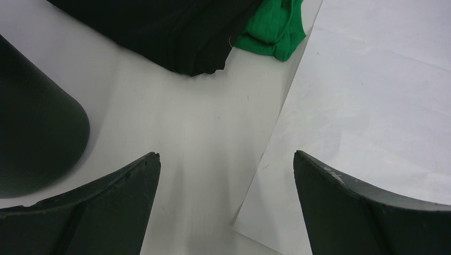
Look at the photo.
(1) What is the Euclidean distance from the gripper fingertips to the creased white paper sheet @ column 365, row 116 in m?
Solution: My estimate: 0.16 m.
